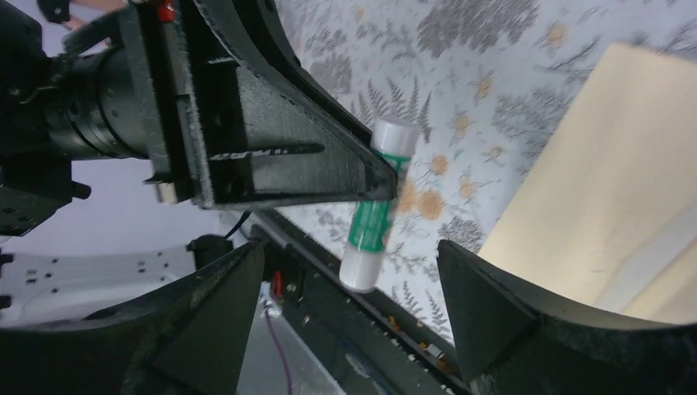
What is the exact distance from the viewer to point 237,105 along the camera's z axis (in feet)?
0.51

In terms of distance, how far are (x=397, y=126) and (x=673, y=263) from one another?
0.621ft

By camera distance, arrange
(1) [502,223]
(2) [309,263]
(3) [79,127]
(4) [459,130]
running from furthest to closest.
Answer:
(2) [309,263], (4) [459,130], (1) [502,223], (3) [79,127]

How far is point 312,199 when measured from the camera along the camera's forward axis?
15.7 cm

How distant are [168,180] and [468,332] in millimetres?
131

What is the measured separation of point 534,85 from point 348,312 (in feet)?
1.07

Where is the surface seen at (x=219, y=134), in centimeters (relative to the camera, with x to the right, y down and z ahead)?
(-5.7, -2.9, 15.3)

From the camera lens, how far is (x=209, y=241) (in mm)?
527

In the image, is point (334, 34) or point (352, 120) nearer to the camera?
point (352, 120)

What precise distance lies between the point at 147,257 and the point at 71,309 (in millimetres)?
95

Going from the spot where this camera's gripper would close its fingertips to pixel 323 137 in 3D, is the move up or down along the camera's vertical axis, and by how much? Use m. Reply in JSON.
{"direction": "up", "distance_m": 0.045}

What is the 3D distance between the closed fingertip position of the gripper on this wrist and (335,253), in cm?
33.0

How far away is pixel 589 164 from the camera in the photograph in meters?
0.24

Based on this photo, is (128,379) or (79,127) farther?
(79,127)

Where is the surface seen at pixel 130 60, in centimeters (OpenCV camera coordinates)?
(-9.0, -5.7, 14.2)

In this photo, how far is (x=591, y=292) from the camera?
0.24 m

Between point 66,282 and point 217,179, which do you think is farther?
point 66,282

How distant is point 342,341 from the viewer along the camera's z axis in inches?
18.12

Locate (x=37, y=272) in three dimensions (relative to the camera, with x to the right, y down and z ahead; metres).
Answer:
(-0.342, 0.078, 0.383)

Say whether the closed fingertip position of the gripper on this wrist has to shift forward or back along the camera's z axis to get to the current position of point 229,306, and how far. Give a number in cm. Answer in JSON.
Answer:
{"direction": "back", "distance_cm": 4.3}

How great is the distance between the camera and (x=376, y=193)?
5.92 inches

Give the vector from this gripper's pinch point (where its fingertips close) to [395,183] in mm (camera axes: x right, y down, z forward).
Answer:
(19, -26, 0)

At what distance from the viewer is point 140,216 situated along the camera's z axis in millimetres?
752

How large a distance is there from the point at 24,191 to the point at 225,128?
0.13 meters

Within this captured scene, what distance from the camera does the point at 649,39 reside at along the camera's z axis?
0.21 m

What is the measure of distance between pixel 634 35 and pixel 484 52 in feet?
0.34

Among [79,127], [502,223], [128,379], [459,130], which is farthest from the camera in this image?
[459,130]
